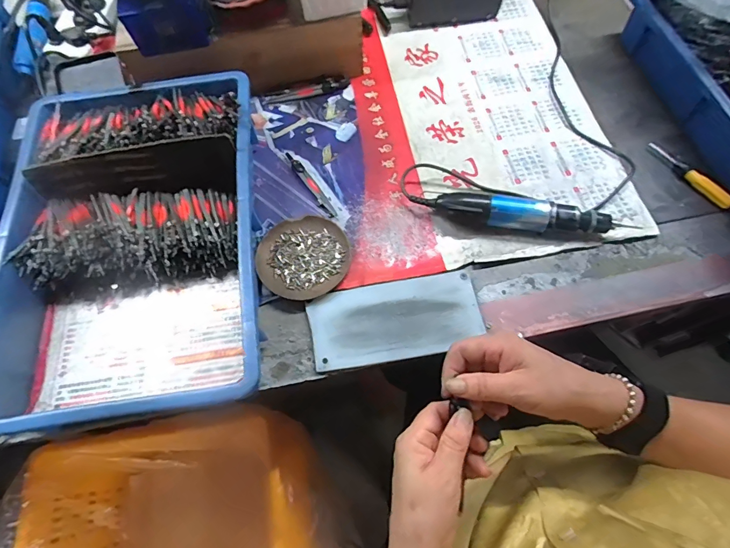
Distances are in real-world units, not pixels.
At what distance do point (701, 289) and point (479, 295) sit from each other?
0.851 ft

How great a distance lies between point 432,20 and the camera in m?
0.688

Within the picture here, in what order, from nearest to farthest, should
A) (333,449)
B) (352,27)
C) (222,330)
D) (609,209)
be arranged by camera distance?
1. (222,330)
2. (609,209)
3. (352,27)
4. (333,449)

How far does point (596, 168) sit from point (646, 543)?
46.1 cm

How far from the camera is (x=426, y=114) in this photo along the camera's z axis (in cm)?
61.8

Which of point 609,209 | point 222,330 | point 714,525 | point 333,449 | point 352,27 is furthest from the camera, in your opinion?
point 333,449

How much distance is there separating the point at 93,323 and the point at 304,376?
0.881 feet

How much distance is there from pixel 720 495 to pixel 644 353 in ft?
3.357

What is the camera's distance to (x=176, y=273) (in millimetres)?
485

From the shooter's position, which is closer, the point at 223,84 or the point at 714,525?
the point at 714,525

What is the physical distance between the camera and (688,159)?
551mm

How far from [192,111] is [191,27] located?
10.2 cm

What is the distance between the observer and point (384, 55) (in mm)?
671

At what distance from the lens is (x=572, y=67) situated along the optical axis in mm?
640

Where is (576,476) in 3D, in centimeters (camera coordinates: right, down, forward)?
(21.0, 20.1, 40.0)

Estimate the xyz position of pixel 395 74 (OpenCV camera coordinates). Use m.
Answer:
(0.049, -0.325, 0.656)

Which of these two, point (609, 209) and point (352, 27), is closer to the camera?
point (609, 209)

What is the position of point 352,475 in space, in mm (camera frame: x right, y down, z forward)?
(-30, 492, 986)

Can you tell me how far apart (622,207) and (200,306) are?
55.6 centimetres

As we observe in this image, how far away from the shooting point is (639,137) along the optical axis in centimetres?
56.9

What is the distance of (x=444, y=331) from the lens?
458 mm

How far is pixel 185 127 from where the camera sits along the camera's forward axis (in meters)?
0.512

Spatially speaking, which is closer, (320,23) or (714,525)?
(714,525)
